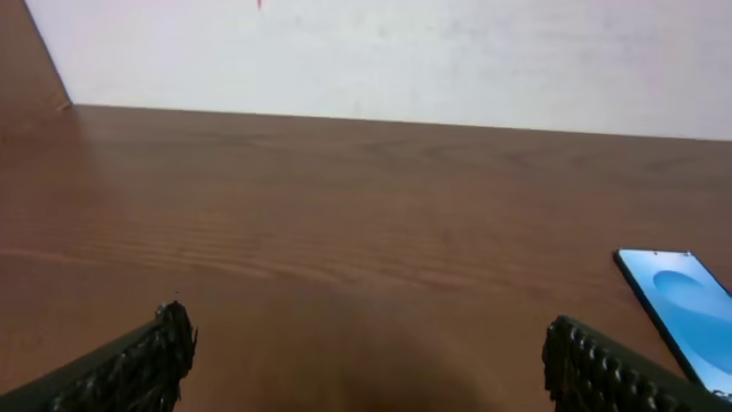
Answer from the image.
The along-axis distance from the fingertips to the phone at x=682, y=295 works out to 17.5 cm.
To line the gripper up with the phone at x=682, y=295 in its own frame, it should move 26.4 cm right and 13.2 cm down.
